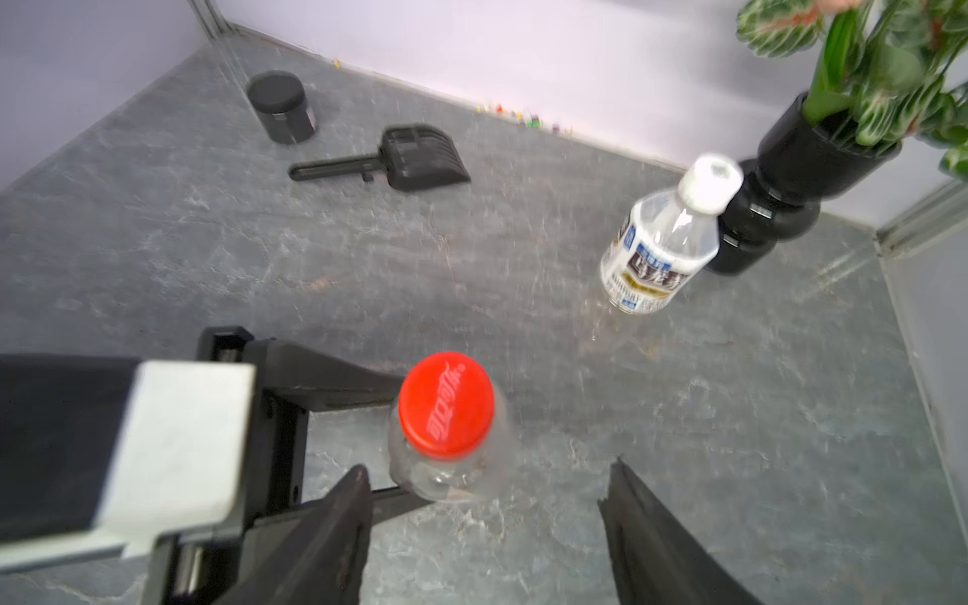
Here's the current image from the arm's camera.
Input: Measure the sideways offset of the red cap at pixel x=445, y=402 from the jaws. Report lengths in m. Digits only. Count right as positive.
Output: -0.013
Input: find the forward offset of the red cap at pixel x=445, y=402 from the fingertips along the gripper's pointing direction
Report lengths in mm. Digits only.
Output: 15
